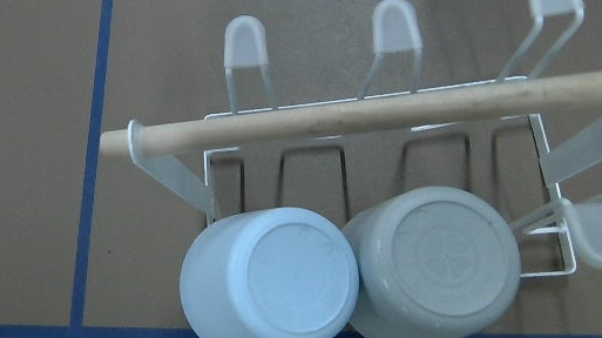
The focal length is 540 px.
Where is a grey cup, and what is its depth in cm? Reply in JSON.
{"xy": [434, 268], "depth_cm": 20.7}
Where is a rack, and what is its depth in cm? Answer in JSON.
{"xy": [350, 122], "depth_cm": 21.3}
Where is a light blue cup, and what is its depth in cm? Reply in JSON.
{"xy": [268, 283], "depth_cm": 21.6}
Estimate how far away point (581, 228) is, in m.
0.204
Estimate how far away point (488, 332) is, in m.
0.339
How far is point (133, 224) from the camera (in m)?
0.400
